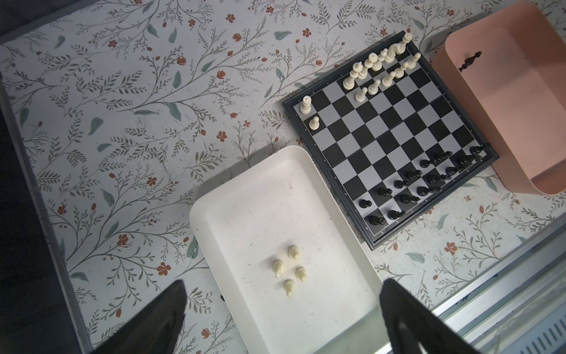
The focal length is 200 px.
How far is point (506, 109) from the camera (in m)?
0.341
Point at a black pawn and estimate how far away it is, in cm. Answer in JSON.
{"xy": [376, 220], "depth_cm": 28.3}
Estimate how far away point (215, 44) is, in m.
0.356
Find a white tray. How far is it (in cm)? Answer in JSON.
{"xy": [274, 208], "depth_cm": 30.8}
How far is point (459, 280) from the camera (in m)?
0.299
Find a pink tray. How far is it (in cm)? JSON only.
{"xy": [510, 91], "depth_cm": 34.7}
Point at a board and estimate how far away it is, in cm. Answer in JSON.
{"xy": [372, 140], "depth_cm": 31.0}
